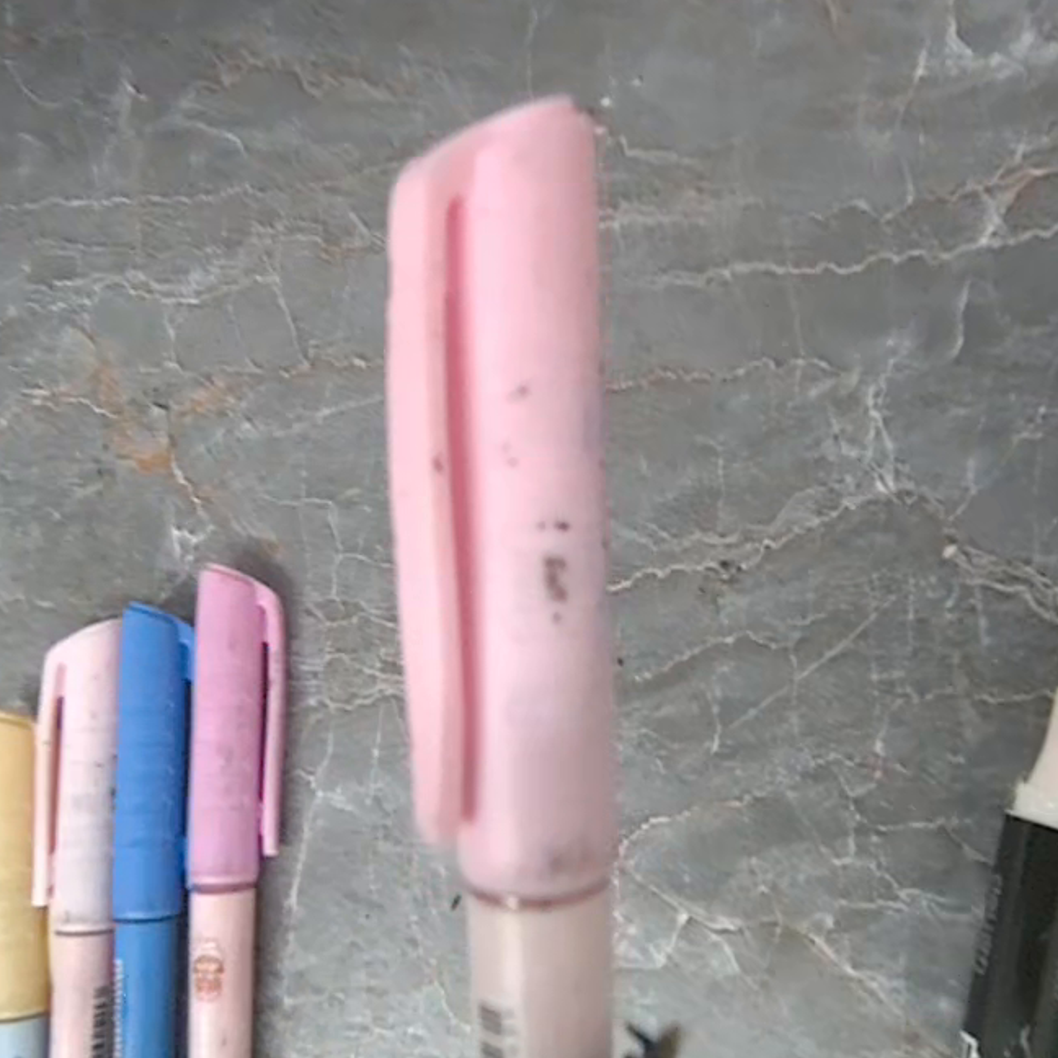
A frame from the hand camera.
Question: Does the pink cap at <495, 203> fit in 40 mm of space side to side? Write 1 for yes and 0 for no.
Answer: 1

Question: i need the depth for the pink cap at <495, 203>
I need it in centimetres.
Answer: 8.3 cm

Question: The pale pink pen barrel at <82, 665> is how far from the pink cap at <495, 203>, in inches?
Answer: 6.9 in

